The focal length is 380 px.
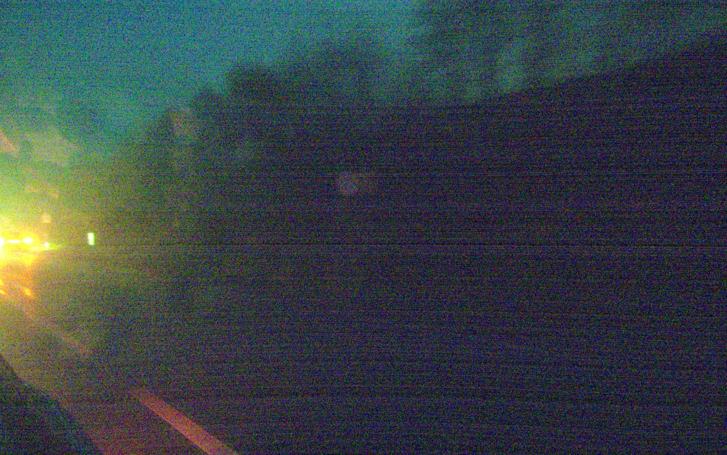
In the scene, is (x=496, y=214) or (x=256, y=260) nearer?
(x=496, y=214)

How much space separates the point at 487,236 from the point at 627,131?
19.1 feet

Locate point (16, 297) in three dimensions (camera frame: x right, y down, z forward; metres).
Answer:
(-8.39, 1.68, 9.27)

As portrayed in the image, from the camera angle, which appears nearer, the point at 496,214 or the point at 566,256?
the point at 566,256

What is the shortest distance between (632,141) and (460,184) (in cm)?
458

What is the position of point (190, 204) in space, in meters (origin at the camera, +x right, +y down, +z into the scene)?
(-11.79, -1.45, 26.64)

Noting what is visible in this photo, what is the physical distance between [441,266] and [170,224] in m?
23.2

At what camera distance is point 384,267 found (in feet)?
35.4

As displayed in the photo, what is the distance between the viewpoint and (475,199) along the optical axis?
1112cm

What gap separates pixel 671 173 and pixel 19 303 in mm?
15035

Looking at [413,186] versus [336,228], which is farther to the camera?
[336,228]

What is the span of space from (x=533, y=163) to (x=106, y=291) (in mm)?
12375

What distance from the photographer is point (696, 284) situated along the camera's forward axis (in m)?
6.49

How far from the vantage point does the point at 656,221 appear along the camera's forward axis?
7.92 meters

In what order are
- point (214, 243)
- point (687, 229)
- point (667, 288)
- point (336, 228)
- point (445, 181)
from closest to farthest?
point (667, 288), point (687, 229), point (445, 181), point (336, 228), point (214, 243)

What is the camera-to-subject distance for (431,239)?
436 inches

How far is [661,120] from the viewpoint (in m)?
10.5

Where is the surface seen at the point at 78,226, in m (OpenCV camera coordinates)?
(-32.35, -0.02, 43.74)

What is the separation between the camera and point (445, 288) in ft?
28.9

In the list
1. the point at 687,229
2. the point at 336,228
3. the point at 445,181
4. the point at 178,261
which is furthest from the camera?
the point at 178,261

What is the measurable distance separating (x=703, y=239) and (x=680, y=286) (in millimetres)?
1288

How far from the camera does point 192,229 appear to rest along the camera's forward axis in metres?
23.3

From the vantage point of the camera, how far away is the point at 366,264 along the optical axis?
449 inches
